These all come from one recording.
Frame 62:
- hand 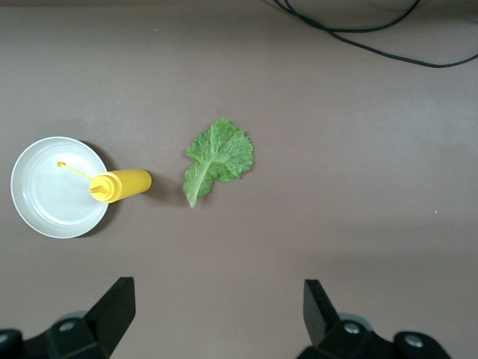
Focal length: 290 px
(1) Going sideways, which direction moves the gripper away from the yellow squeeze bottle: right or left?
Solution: right
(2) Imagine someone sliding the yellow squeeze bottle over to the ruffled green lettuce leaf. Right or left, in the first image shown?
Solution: right
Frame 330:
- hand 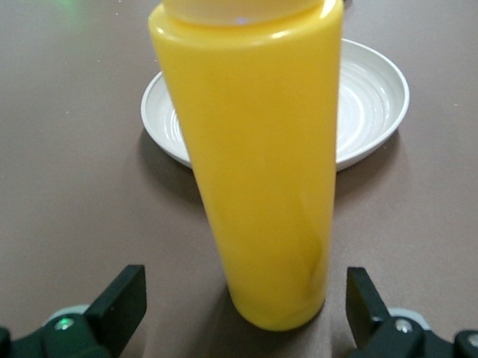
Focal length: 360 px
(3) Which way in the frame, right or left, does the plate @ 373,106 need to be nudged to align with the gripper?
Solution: left
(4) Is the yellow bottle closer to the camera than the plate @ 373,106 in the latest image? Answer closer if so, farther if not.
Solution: closer
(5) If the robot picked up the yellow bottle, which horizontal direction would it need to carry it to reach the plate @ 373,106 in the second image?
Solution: right
